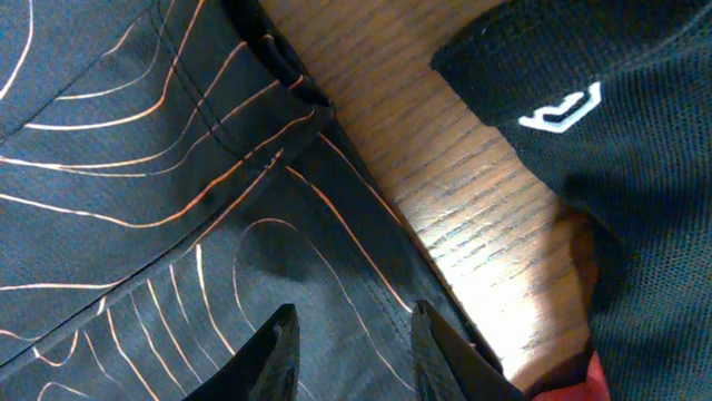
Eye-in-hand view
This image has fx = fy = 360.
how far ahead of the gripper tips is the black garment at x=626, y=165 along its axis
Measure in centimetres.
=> About 0.5 cm.
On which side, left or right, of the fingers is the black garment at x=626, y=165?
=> Right.
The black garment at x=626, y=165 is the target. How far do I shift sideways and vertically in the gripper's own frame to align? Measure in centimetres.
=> Right: 6.2 cm / up: 4.4 cm.
